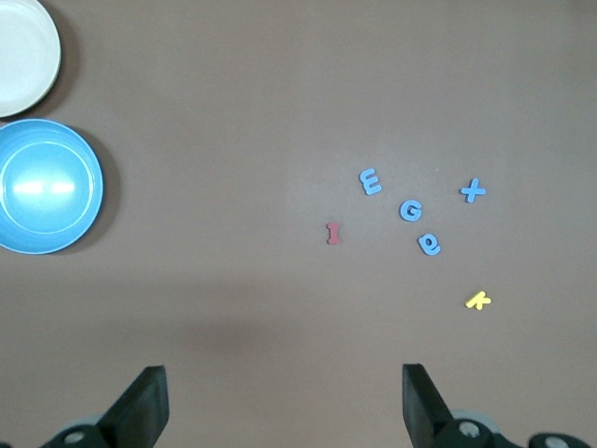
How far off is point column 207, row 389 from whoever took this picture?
about 0.614 m
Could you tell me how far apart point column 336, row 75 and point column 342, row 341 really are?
about 0.404 m
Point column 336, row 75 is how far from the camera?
about 0.606 m
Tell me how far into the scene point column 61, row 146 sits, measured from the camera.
about 0.612 m
